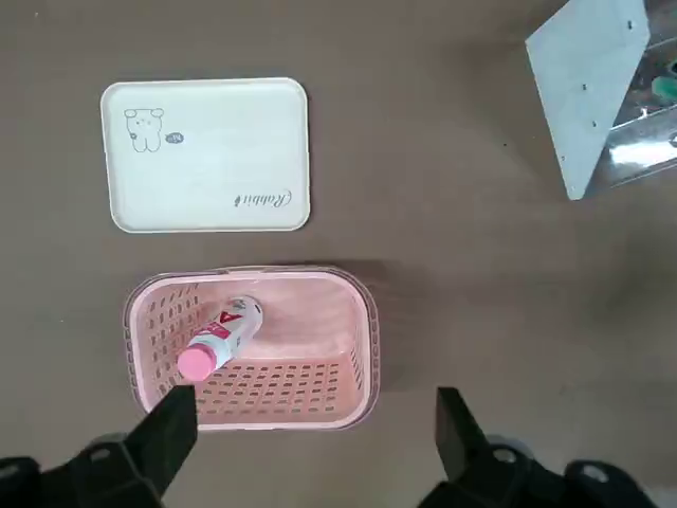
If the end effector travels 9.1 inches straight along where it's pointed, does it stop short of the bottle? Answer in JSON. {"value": true}
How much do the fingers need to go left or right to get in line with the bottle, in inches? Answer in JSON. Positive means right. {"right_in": -5.6}
